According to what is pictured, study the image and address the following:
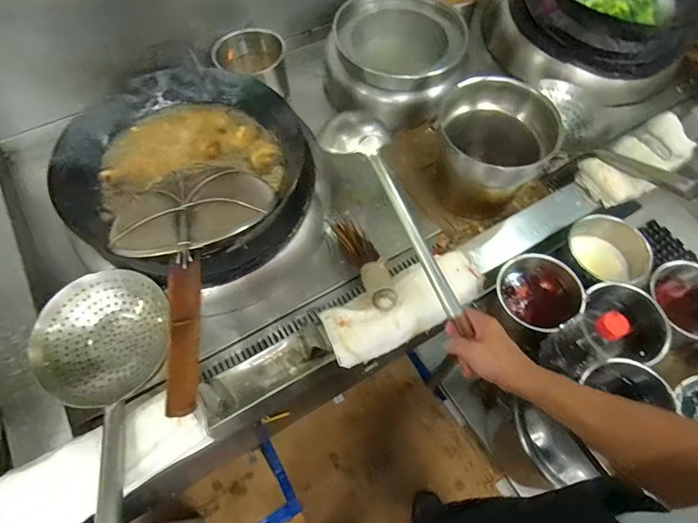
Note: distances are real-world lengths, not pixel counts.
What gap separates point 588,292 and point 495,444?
734 millimetres

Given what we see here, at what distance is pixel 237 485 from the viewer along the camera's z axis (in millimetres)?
1418

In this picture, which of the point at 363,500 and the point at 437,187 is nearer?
the point at 437,187

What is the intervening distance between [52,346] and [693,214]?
93.92 inches

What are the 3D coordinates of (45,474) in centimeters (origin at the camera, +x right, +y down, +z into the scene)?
(-48.9, 34.4, 71.3)

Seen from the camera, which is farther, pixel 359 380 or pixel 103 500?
pixel 359 380

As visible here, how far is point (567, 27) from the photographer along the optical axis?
114.6cm

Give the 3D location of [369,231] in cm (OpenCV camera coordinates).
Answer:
(5.1, -7.4, 104.7)

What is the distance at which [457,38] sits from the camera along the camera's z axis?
3.645 ft

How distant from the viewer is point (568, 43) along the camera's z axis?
1.167m

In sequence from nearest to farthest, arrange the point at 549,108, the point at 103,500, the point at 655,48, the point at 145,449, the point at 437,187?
the point at 103,500 → the point at 145,449 → the point at 549,108 → the point at 437,187 → the point at 655,48

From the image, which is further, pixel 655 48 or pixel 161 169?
pixel 655 48

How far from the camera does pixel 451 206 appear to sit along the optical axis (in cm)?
103.3

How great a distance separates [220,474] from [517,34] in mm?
1632

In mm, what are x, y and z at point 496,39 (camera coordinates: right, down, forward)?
(453, -679, 1292)

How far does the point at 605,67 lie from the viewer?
1141 millimetres

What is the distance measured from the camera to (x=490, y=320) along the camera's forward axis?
63.4 cm

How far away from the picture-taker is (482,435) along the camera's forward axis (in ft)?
4.459

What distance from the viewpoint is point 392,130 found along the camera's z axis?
1.116 meters

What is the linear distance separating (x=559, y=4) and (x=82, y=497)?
152.9 centimetres

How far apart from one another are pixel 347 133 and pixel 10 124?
884mm

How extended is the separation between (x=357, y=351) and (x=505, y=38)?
1056mm

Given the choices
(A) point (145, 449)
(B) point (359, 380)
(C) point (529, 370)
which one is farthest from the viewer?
(B) point (359, 380)
